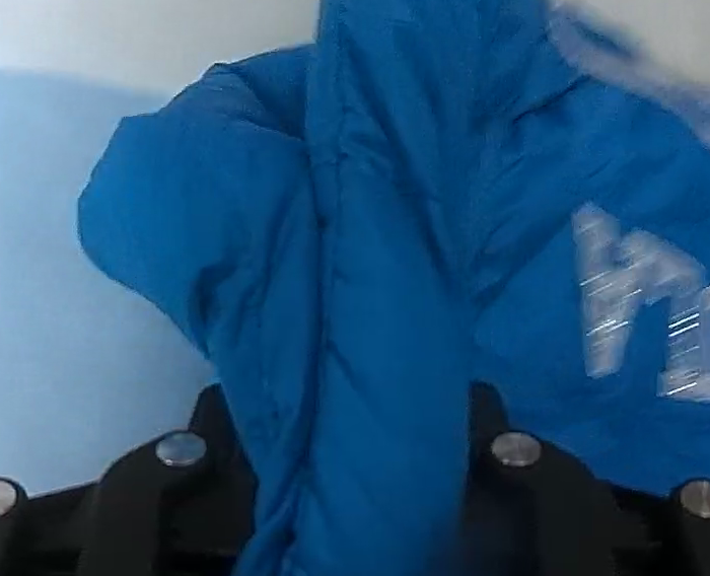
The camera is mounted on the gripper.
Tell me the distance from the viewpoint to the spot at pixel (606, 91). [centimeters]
about 20.4 cm
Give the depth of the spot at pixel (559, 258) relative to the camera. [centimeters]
about 19.7 cm
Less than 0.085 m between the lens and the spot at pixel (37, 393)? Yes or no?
no
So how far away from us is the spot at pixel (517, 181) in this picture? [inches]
about 7.7 in
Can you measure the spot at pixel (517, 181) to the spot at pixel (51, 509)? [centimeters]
about 16.8 cm
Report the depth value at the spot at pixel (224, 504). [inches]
about 3.2 in
